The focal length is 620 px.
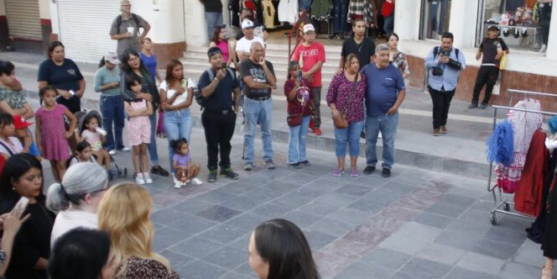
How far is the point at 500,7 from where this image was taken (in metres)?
12.7

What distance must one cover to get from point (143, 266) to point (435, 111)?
8.01 m

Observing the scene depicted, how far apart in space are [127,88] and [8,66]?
1379 mm

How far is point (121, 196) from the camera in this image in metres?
3.26

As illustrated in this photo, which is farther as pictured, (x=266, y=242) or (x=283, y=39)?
(x=283, y=39)

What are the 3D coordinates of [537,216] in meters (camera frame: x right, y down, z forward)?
(2.61, 0.77, 6.05)

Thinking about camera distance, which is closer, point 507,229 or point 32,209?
point 32,209

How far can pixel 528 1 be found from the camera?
1234cm

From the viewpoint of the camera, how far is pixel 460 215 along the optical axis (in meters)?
7.25

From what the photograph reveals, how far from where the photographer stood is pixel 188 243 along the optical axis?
6.45 meters

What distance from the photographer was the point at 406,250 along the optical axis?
624cm

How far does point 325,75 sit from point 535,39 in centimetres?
463

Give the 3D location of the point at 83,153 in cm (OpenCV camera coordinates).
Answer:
(-216, 16, 702)

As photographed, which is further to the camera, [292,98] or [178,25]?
[178,25]

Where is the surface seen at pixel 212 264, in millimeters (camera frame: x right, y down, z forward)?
(-631, 1204, 5939)

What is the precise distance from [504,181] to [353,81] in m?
2.51

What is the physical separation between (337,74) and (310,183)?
1.53m

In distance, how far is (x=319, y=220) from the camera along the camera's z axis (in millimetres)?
7094

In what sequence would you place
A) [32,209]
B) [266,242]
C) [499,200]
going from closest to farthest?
[266,242]
[32,209]
[499,200]

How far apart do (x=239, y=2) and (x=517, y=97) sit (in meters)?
8.93

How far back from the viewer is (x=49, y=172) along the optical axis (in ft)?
28.9

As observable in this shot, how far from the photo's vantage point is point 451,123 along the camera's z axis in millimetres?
10970

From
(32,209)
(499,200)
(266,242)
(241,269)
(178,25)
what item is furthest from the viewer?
(178,25)
